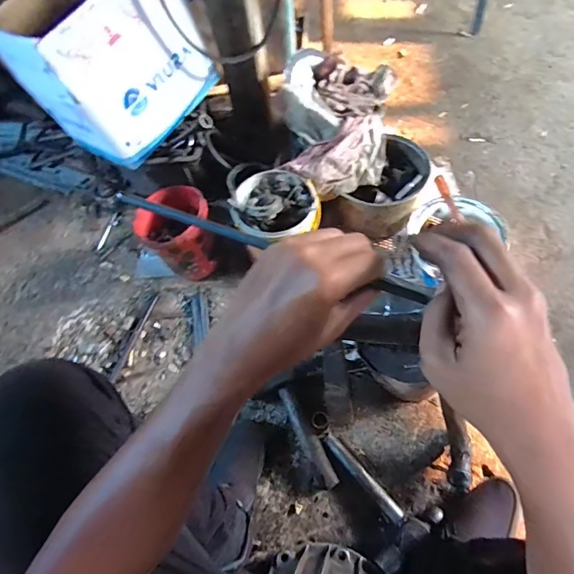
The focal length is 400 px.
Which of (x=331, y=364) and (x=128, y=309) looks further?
(x=128, y=309)

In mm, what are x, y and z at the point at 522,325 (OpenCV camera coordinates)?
(123, 20, 198)

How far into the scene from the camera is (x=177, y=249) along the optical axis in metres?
0.889

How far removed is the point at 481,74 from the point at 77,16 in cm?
120.4

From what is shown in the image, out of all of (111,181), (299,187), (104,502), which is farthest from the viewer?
(111,181)

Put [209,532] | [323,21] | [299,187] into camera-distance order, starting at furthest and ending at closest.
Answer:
[323,21] → [299,187] → [209,532]

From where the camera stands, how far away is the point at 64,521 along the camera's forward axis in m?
0.302

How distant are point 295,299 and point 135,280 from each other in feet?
2.832

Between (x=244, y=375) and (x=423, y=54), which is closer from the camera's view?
(x=244, y=375)

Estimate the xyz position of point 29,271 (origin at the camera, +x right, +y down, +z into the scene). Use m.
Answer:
(-0.641, -0.037, 1.059)

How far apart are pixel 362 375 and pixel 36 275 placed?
0.845 meters

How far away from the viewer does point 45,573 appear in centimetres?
28.3

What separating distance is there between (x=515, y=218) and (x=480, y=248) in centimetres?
93.0

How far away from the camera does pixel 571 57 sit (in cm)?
132.1

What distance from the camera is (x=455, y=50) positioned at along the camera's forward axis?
1.417 metres

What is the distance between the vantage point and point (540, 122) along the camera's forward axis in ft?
3.884

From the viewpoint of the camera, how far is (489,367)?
20.8 cm

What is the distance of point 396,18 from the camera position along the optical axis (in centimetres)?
150.1

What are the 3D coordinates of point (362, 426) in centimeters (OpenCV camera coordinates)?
(15.4, 28.3, 78.9)

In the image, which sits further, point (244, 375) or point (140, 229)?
point (140, 229)

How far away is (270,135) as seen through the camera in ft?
3.843

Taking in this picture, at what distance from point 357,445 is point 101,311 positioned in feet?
2.205

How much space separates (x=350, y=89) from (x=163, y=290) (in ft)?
2.259
